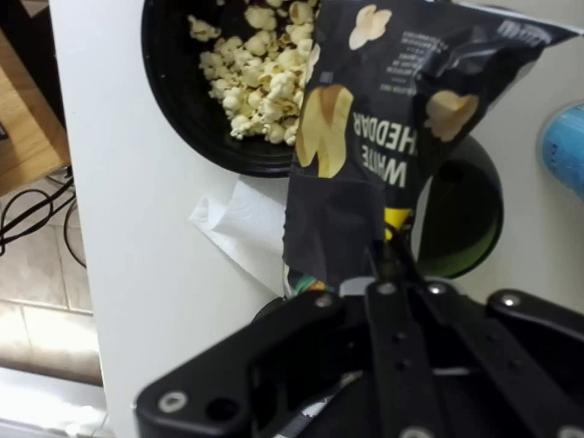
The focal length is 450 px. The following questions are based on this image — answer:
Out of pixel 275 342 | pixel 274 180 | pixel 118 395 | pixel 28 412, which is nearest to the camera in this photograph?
pixel 275 342

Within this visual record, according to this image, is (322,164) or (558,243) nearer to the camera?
(322,164)

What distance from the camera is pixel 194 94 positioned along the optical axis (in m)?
0.354

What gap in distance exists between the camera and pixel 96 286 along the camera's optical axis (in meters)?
0.481

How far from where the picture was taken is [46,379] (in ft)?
5.017

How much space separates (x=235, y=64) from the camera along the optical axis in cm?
35.5

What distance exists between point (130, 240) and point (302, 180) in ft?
1.026

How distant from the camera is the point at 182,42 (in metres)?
0.338

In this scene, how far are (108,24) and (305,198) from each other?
0.953 feet

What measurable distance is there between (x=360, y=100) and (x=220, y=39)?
236 millimetres

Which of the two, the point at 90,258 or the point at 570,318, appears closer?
the point at 570,318

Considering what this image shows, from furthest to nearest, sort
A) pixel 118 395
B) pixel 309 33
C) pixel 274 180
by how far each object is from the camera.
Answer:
pixel 118 395 > pixel 274 180 > pixel 309 33

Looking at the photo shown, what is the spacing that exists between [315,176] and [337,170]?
0.048 ft

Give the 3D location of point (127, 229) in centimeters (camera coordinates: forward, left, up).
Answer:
(44.8, 16.4, -1.0)

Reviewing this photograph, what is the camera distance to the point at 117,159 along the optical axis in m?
0.423

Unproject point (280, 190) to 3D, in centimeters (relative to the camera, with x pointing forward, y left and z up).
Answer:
(36.0, 1.0, 2.3)

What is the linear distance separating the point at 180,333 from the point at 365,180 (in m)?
0.383

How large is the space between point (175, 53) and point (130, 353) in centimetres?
33.9

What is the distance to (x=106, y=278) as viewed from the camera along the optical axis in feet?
1.561

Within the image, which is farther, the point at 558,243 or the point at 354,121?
the point at 558,243

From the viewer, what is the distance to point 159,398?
8.6cm

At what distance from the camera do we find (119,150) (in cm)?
41.9

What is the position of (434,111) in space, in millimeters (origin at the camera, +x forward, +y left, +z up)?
(139, -44, 34)
